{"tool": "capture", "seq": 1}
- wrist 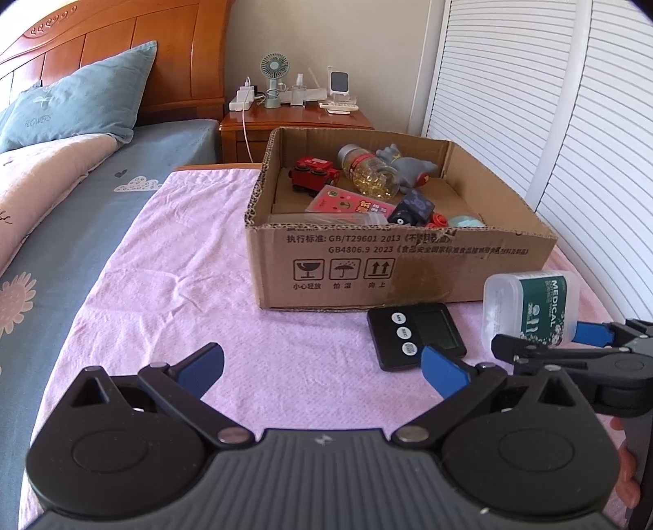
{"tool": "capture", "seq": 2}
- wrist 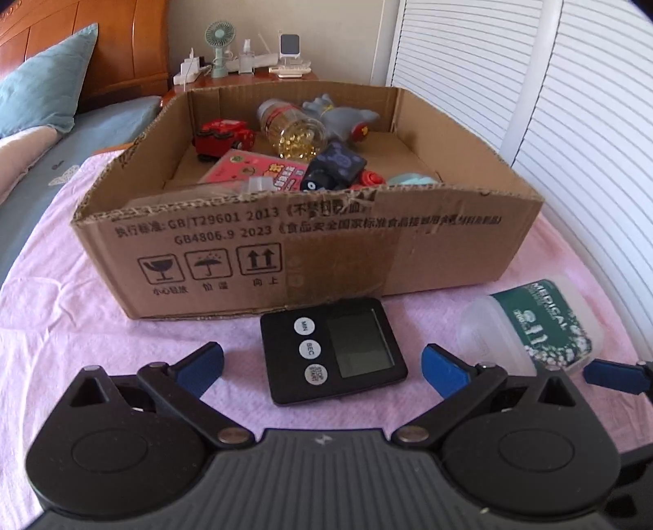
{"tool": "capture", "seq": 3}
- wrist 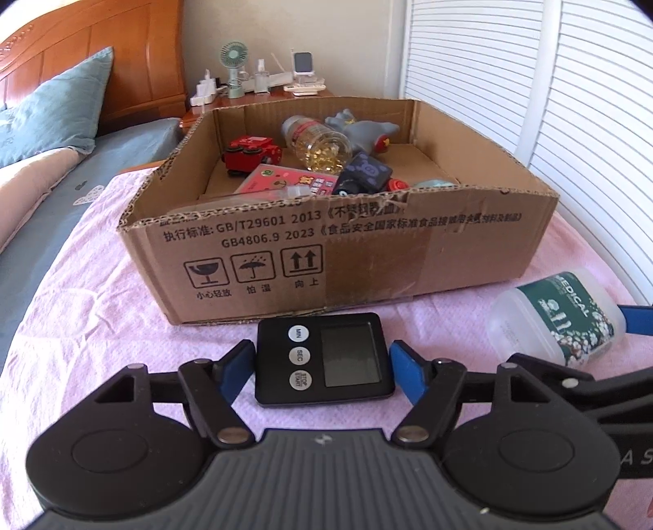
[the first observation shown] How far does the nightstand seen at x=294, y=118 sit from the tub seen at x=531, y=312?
~874 mm.
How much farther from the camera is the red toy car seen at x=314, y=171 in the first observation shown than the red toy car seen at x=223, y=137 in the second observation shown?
85 mm.
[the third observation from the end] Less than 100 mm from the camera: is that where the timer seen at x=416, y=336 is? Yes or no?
No.
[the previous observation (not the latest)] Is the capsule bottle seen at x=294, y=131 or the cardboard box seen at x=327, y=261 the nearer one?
The cardboard box.
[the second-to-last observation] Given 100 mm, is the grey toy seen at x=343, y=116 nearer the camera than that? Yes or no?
No.
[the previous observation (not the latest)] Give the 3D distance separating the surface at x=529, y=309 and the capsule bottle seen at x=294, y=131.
~224 mm.
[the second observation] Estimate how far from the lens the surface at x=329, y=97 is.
~291 mm.
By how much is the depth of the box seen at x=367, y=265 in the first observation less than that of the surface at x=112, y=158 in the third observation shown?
407 mm.
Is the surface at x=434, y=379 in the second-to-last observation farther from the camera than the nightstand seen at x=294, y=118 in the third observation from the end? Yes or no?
No.
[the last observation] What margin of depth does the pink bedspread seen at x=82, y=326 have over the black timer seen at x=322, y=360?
~25 mm.
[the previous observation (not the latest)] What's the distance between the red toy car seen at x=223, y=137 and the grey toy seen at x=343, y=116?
~114 mm.
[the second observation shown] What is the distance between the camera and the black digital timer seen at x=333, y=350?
~151 mm.
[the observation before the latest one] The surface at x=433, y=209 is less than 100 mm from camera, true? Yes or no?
No.
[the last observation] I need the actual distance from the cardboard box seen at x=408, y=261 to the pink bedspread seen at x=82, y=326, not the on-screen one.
~227 mm.
